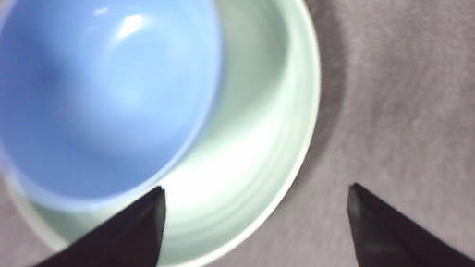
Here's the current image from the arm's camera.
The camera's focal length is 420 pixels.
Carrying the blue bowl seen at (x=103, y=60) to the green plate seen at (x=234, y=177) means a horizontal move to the right in the frame.
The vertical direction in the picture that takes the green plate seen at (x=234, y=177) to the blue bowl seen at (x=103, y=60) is up.
